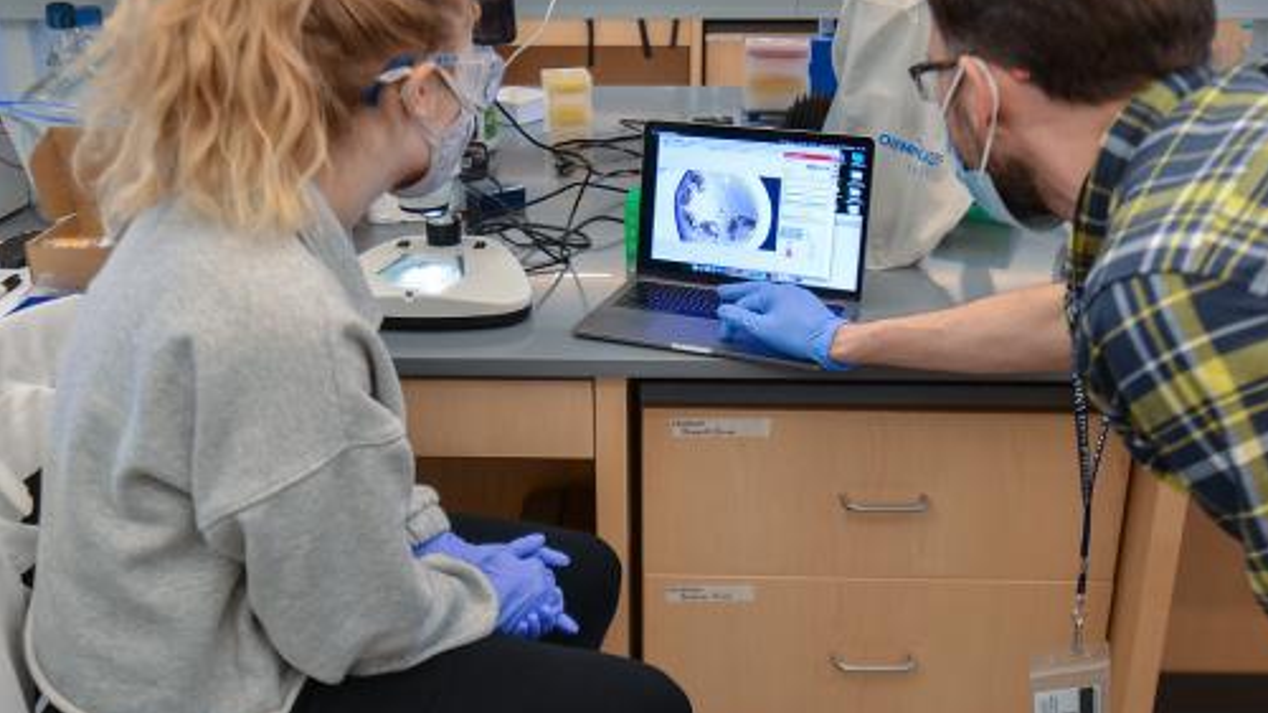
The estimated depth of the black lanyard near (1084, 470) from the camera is 1.34m.
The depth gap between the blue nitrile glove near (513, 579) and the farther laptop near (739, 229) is 0.24m.
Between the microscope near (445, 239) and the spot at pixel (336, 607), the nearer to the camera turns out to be the spot at pixel (336, 607).
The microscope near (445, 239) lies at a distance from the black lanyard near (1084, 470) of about 0.67m.
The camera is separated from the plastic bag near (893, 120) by 1.55m.
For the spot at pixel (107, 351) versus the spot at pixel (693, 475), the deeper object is the spot at pixel (693, 475).
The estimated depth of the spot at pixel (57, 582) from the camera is 1.09m.
